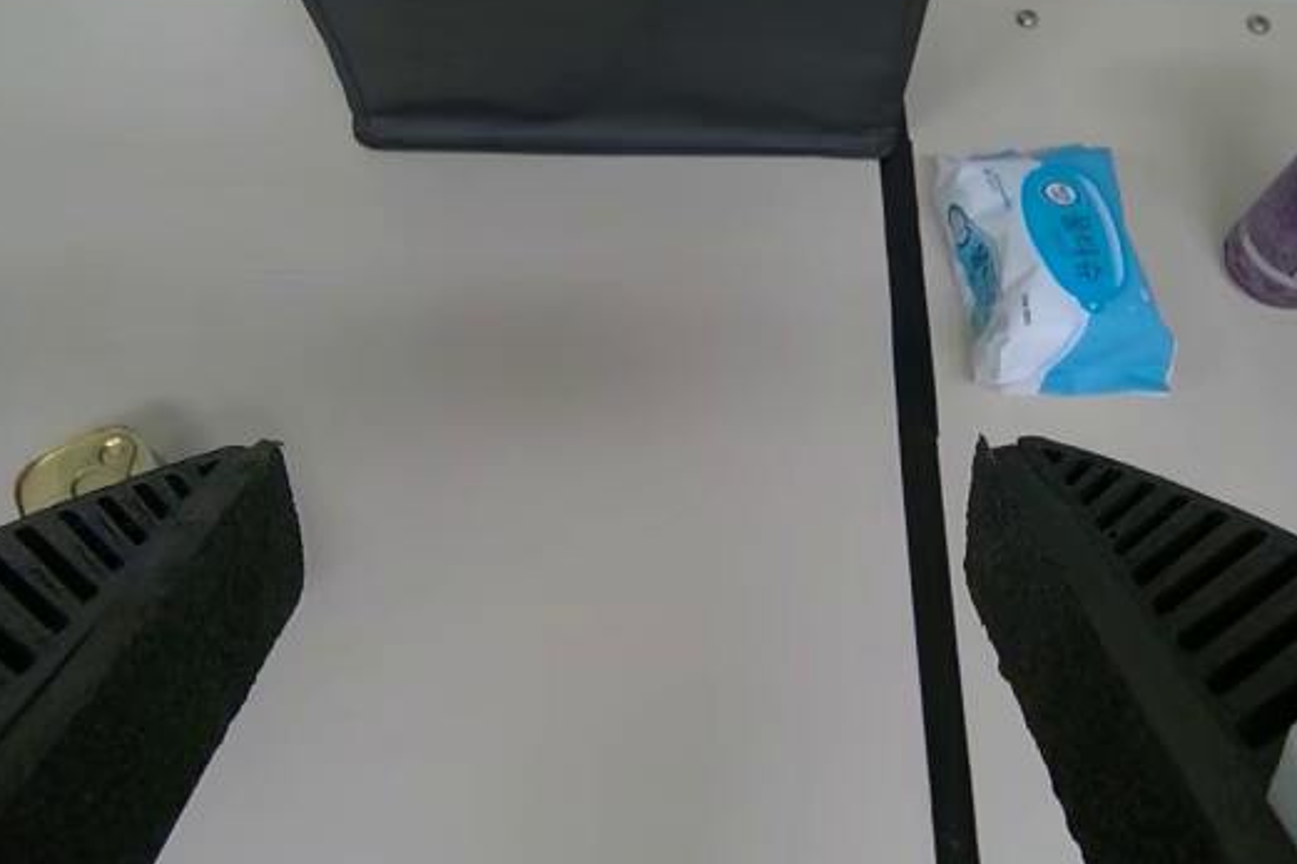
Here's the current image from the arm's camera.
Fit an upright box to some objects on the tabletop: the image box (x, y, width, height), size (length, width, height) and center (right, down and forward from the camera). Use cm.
blue white wipes pack: [936, 147, 239, 249]; [12.7, 8.8, 5.6]; [19.4, -7.6, 46.5] cm

